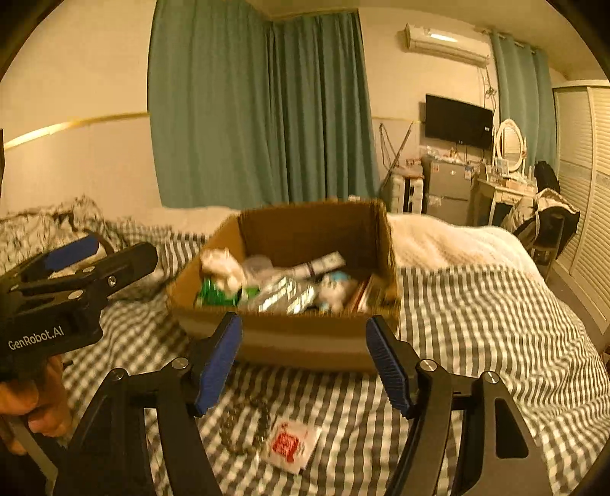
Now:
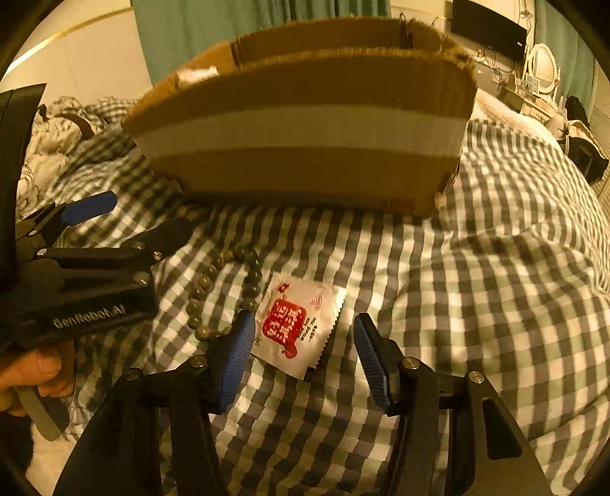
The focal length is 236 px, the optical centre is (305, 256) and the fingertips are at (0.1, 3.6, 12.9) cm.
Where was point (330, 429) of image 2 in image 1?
out of view
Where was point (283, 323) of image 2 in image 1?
[285, 445]
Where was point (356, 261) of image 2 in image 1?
[329, 408]
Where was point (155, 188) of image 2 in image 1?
[185, 343]
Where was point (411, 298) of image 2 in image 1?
[361, 431]
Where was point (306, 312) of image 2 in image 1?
[298, 439]
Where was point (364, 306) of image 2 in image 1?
[332, 436]
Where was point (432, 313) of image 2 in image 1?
[372, 438]
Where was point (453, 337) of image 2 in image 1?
[382, 451]
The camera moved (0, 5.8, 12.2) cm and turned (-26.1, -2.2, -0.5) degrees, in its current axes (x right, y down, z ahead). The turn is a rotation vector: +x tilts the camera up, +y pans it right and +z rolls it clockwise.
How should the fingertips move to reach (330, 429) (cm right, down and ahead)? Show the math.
In image 1: out of view, so can't triangulate
Depth ≈ 11.0 cm
Right of the camera ≈ 1.5 cm
Down from the camera ≈ 10.2 cm
Offset = (right, down, depth) - fingertips = (1.5, 10.2, 11.0) - (0.1, 3.6, 12.9) = (1.4, 6.6, -1.9) cm
Would closing now pinch that exact spot? no
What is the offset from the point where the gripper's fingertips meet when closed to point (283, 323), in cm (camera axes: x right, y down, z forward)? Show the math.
In image 1: (285, 445)
Lens distortion: too large to triangulate
Depth ≈ 14.8 cm
Right of the camera ≈ -1.4 cm
Down from the camera ≈ 4.4 cm
Offset = (right, down, depth) - fingertips = (-1.4, 4.4, 14.8) - (0.1, 3.6, 12.9) = (-1.5, 0.8, 1.9) cm
Would closing now pinch that exact spot? no
